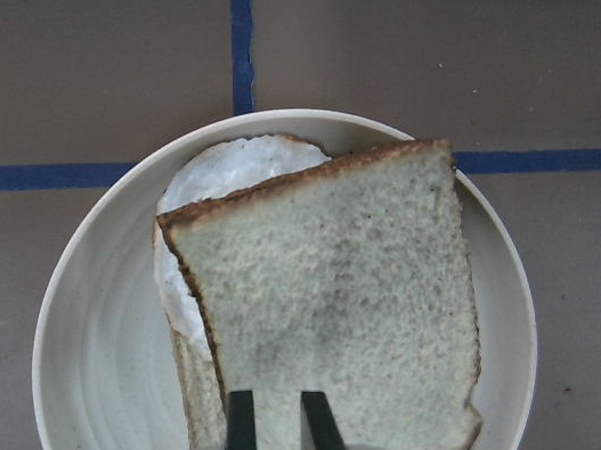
Input: Please state the horizontal and vertical adjustment that aligns the gripper's axis with the bread near (339, 301).
A. 0.02 m right; 0.03 m down B. 0.02 m left; 0.03 m up C. 0.02 m left; 0.03 m down D. 0.02 m right; 0.03 m up
Output: D
Input: Depth to the plate near (99, 346), please.
A. 1.39 m B. 0.21 m C. 0.40 m D. 0.74 m
Output: B
Input: In the approach direction, what's the distance between the fingertips and the bread near (339, 301)?
A. 0.05 m B. 0.03 m
Output: B
